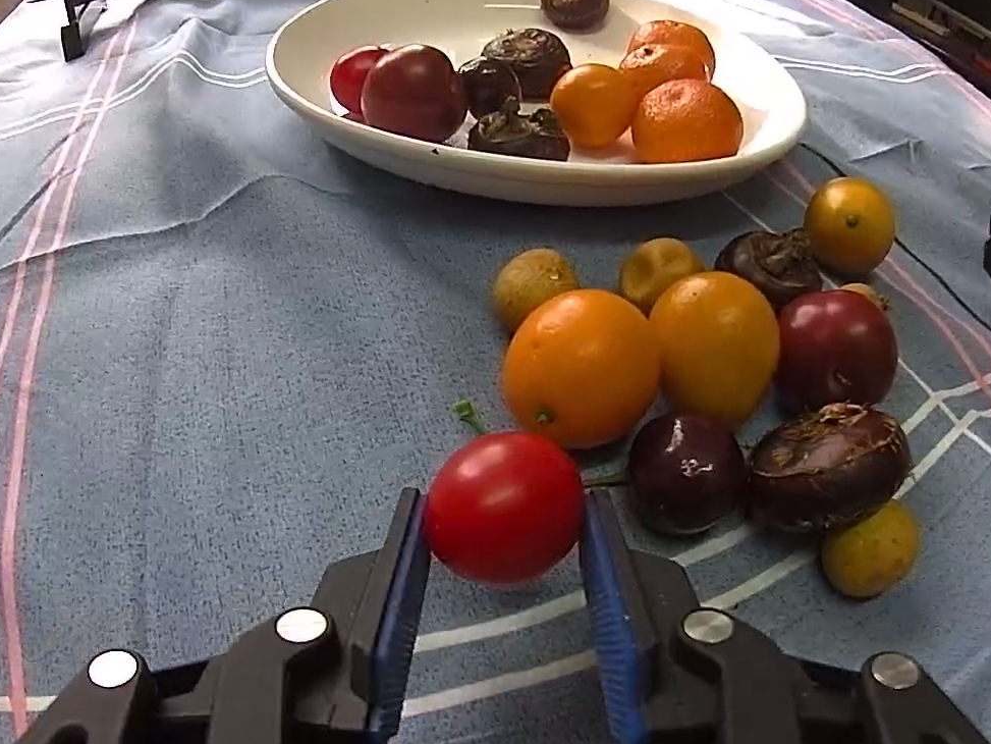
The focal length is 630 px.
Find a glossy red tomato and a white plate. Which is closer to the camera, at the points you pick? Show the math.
Glossy red tomato: pixel (503, 506), depth ≈ 10.6 cm
White plate: pixel (406, 155), depth ≈ 19.3 cm
Compare the depths: 10.6 < 19.3
Closer: glossy red tomato
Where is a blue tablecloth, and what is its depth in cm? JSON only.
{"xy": [183, 337], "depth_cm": 17.4}
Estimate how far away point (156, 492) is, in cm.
13.9
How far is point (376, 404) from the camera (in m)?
0.162
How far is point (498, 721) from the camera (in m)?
0.111
